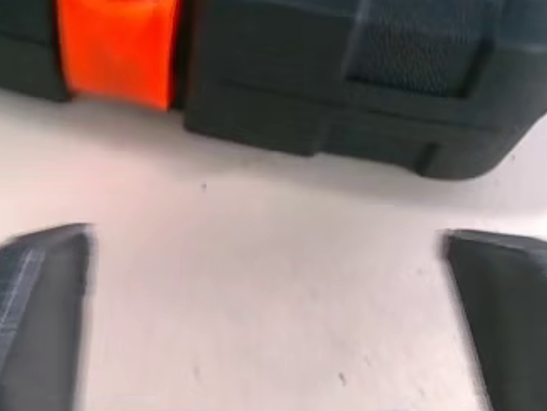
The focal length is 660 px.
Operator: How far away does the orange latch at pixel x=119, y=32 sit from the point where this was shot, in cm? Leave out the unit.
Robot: 16.2
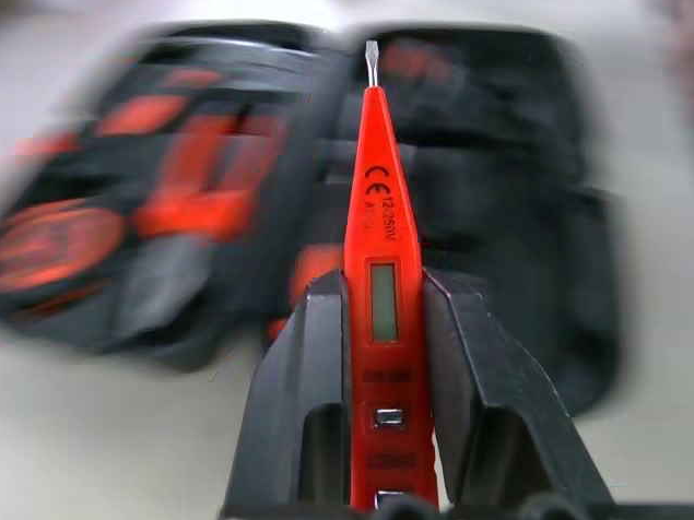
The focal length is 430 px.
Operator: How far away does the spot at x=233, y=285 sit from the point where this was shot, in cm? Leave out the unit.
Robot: 17.4
